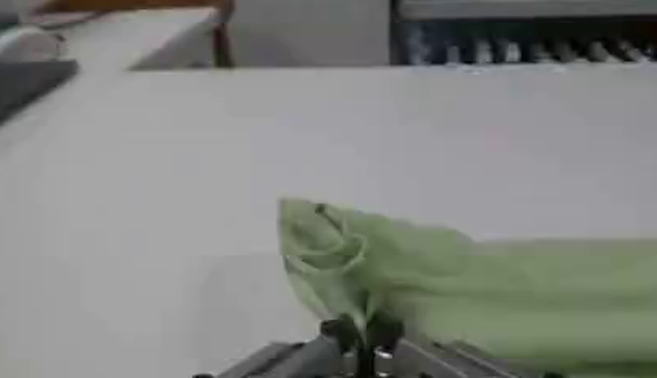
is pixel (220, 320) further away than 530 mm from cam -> No.
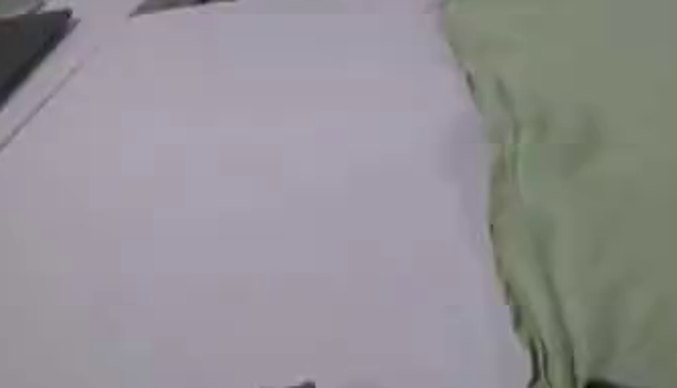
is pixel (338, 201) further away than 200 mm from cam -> Yes.
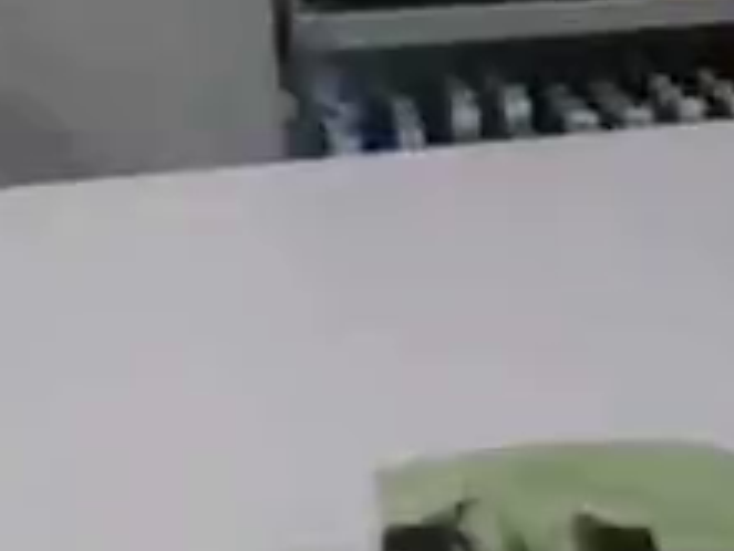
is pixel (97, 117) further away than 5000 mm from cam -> No.
